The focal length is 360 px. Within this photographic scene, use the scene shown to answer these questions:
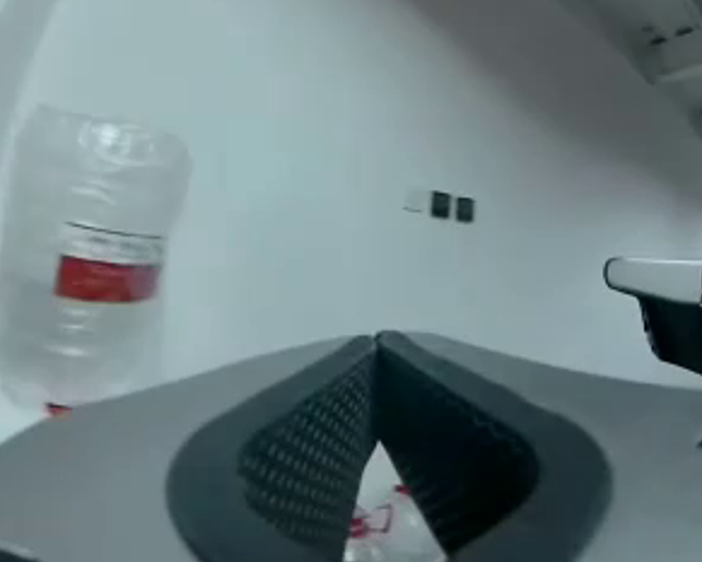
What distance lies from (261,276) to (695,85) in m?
5.986

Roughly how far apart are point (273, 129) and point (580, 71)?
9.616 ft

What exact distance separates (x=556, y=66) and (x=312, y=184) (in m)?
2.447

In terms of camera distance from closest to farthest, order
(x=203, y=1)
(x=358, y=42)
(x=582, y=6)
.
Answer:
(x=203, y=1), (x=358, y=42), (x=582, y=6)

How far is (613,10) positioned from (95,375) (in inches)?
210.56

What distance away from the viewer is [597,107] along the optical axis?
2.715 m

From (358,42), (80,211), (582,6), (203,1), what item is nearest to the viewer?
(80,211)

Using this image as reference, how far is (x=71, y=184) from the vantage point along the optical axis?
0.949 metres

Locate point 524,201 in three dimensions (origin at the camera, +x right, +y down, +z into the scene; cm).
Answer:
(127.1, -52.7, 245.1)

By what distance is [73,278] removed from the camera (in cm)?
98.9

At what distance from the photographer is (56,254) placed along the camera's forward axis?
3.116 feet

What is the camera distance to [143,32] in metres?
1.300

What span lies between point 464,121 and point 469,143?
0.152 m

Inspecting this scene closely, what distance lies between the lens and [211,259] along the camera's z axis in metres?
1.631

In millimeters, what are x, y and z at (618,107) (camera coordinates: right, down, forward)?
(2804, -1618, 2878)

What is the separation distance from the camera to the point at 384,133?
1.920 meters

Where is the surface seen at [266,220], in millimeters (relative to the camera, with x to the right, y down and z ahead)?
(-405, -274, 1726)

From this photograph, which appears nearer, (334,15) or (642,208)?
(334,15)

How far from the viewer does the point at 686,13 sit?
241.0 centimetres

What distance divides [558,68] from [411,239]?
2.138m

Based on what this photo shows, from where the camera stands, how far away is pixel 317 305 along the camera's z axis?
189.1 cm

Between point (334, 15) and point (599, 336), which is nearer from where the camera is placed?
point (334, 15)

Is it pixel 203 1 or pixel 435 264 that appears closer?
pixel 203 1
